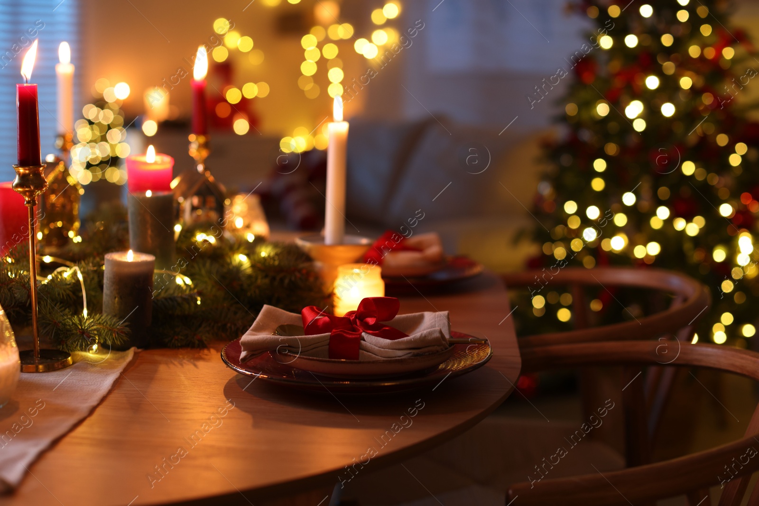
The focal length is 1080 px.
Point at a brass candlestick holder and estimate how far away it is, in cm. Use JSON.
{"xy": [30, 194], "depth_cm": 112.9}
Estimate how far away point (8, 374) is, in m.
1.031
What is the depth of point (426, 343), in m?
1.084
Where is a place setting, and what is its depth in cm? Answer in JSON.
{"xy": [356, 349], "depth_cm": 109.4}
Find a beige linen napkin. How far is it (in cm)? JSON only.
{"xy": [369, 346], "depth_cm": 109.4}
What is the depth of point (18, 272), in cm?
122.1
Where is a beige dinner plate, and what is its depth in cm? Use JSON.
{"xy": [363, 365], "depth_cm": 106.9}
